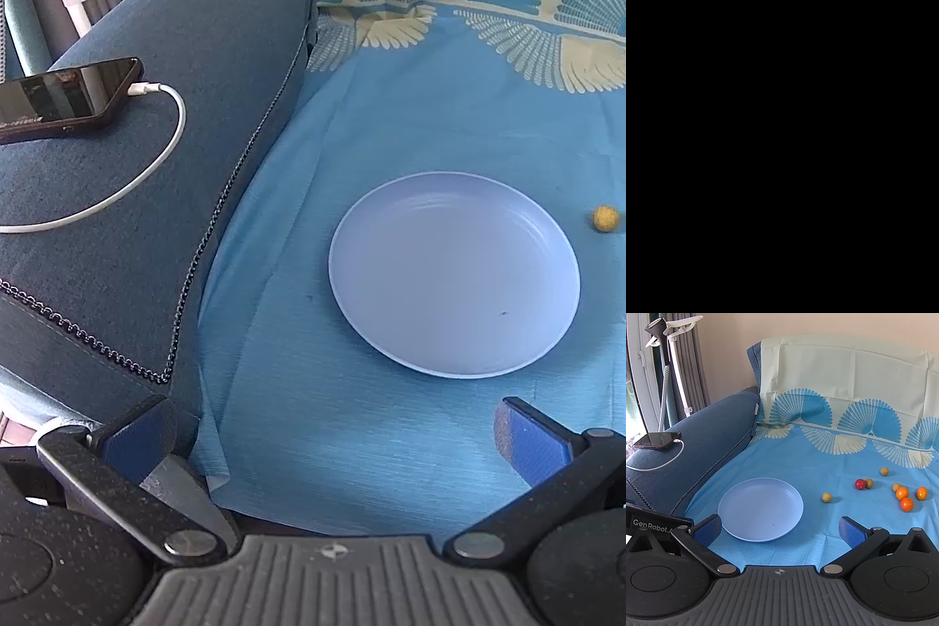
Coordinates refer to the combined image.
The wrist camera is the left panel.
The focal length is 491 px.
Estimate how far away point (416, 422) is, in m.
0.324
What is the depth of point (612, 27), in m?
0.562
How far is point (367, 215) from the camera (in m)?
0.405
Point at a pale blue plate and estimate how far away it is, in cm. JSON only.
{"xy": [455, 274], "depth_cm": 38.3}
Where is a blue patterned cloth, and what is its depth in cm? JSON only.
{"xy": [484, 106], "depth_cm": 50.5}
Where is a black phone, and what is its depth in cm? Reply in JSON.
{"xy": [49, 103], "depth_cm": 29.1}
